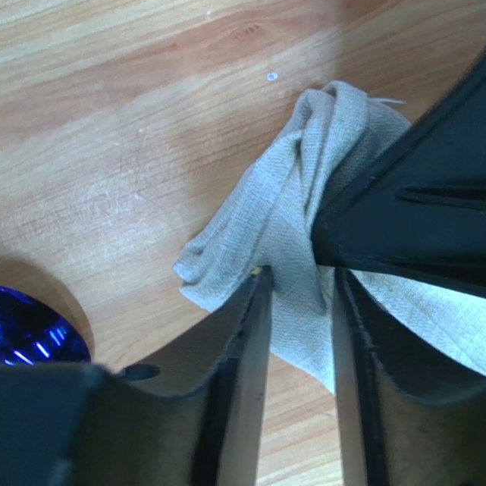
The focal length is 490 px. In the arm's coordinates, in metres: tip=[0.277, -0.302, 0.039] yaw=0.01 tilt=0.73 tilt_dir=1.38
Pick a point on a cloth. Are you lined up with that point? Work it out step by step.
Cloth: pixel (292, 184)
Where the gripper would land if lowered vertically: (301, 278)
Gap right in the image ≈ -0.002 m
Gap up in the image ≈ 0.029 m
Image right, in the arm's axes = (cos(yaw), sin(yaw)) = (cos(0.01), sin(0.01)) = (1.000, 0.010)
Image up, in the arm's axes = (-sin(yaw), cos(yaw)) = (-0.010, 1.000)
Move = gap right × image right + gap up × image up = -0.002 × (1.000, 0.010) + 0.029 × (-0.010, 1.000) = (-0.002, 0.029) m
Goal = tip + move = (0.277, -0.302) + (-0.002, 0.029) = (0.275, -0.273) m
Length of the move = √((-0.002)² + 0.029²) = 0.029 m
Lined up (within 0.02 m)? 0.029 ≥ 0.02, so no
